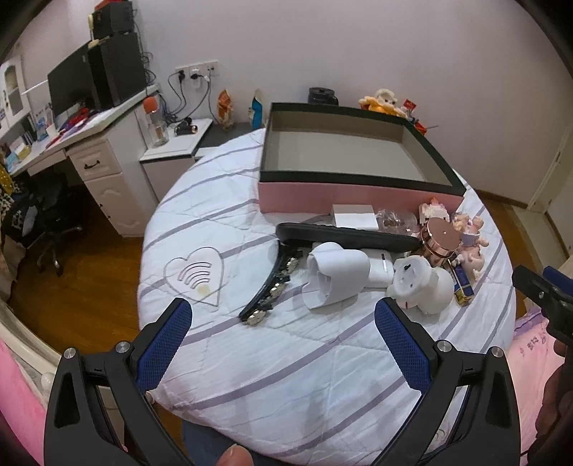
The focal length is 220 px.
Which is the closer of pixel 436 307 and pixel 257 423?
pixel 257 423

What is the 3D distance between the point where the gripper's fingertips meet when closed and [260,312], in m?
0.06

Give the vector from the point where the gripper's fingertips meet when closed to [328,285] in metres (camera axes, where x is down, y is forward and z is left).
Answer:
(0.008, 0.054, -0.041)

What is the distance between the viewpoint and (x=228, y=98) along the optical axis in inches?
37.49

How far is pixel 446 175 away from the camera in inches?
10.14

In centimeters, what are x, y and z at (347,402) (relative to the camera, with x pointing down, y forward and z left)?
(13.3, 13.4, -5.3)

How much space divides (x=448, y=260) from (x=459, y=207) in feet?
0.47

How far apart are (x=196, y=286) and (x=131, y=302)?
99.6 centimetres

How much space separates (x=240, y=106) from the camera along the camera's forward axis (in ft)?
3.44

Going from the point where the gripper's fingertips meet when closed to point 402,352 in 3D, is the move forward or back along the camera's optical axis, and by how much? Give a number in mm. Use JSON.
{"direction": "back", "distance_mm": 57}

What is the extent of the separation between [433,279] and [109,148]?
1.04 metres

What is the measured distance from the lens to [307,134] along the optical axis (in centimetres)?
38.3

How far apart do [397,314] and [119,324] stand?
3.858ft

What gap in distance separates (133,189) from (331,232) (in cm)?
101.3

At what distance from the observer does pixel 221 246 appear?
0.23 m

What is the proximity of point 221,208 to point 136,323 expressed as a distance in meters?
0.94

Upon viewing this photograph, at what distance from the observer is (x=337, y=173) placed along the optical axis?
220 mm

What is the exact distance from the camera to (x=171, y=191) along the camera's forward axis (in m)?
0.29

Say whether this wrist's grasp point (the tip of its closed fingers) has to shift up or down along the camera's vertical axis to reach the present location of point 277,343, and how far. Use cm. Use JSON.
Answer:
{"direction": "down", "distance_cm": 5.4}

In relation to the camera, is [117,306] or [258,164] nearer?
[258,164]

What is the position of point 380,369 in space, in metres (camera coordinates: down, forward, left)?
(0.114, 0.149, -0.085)

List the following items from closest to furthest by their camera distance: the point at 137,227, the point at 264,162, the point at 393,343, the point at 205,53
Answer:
the point at 393,343 → the point at 264,162 → the point at 205,53 → the point at 137,227

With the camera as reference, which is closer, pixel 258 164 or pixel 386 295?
pixel 386 295

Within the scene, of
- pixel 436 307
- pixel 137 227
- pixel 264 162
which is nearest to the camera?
pixel 436 307

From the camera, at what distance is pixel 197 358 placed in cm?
15.6

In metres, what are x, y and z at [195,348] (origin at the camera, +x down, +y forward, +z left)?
(0.097, 0.161, 0.073)

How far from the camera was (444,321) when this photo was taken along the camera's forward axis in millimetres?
170
